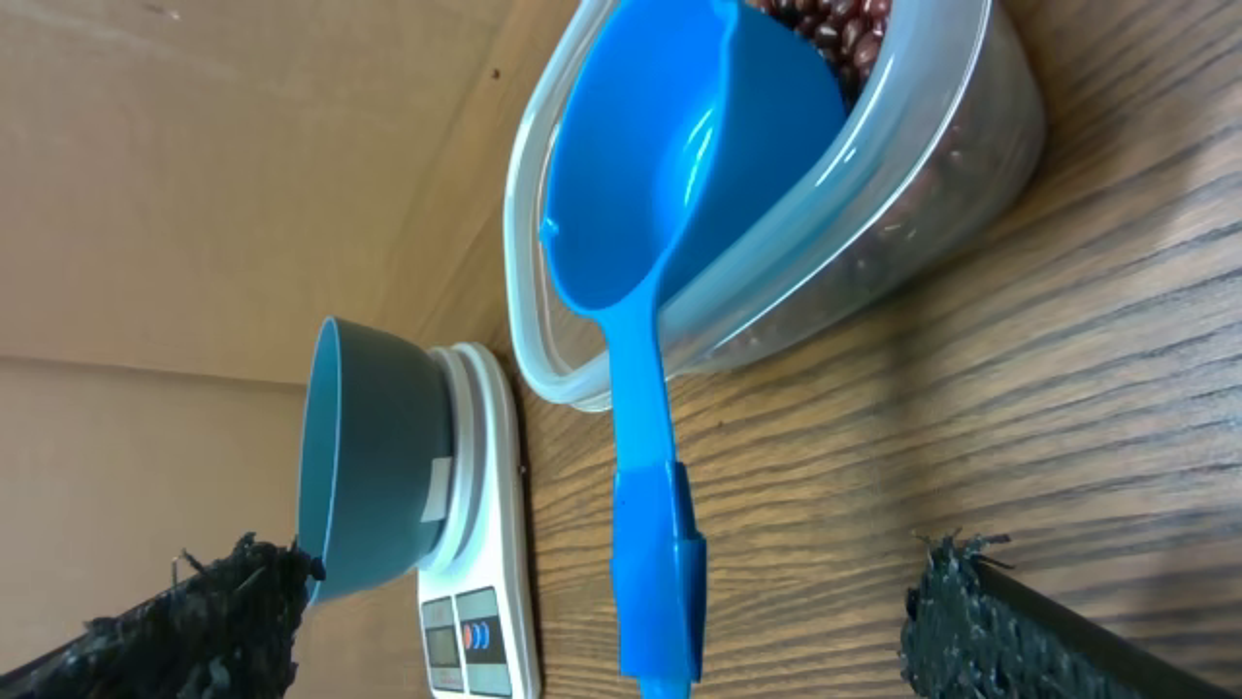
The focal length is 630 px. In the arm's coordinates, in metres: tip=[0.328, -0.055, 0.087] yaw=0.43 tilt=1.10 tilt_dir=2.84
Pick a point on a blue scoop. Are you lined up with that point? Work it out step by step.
Blue scoop: pixel (719, 127)
Going straight down, the gripper lands at: (963, 544)
Offset right in the picture ~ 0.002 m
Offset up in the picture ~ 0.082 m
Picture right, in the arm's axes = (cos(yaw), sin(yaw)) = (cos(0.43), sin(0.43)) = (0.909, 0.417)
Picture up, in the arm's axes = (-sin(yaw), cos(yaw)) = (-0.417, 0.909)
Move = offset right * picture right + offset up * picture up = 0.002 * (0.909, 0.417) + 0.082 * (-0.417, 0.909) = (-0.032, 0.075) m
New position = tip + move = (0.328, -0.055) + (-0.032, 0.075) = (0.296, 0.020) m
Length of the move = sqrt((-0.032)**2 + 0.075**2) = 0.082 m
Lined up (within 0.02 m)? 0.082 >= 0.02, so no
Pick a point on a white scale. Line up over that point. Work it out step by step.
White scale: pixel (476, 614)
Going straight down, the gripper lands at: (963, 544)
Offset right in the picture ~ -0.270 m
Offset up in the picture ~ -0.060 m
Picture right, in the arm's axes = (cos(yaw), sin(yaw)) = (cos(0.43), sin(0.43)) = (0.909, 0.417)
Picture up, in the arm's axes = (-sin(yaw), cos(yaw)) = (-0.417, 0.909)
Move = offset right * picture right + offset up * picture up = -0.270 * (0.909, 0.417) + (-0.060) * (-0.417, 0.909) = (-0.220, -0.167) m
New position = tip + move = (0.328, -0.055) + (-0.220, -0.167) = (0.108, -0.222) m
Length of the move = sqrt((-0.220)**2 + (-0.167)**2) = 0.276 m
Already lined up (within 0.02 m)? 0.276 >= 0.02, so no
